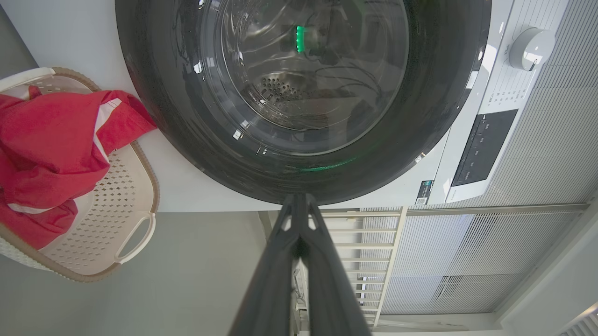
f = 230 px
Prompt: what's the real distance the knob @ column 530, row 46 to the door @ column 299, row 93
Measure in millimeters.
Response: About 331 millimeters.

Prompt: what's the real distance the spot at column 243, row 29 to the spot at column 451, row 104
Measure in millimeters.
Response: About 320 millimeters.

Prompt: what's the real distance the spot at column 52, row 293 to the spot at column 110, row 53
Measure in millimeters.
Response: About 426 millimeters.

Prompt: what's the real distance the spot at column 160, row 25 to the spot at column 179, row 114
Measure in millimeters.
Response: About 119 millimeters.

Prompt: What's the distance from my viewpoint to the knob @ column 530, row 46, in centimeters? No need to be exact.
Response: About 29 centimeters.

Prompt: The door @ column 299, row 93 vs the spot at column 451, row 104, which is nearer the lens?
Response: The spot at column 451, row 104.

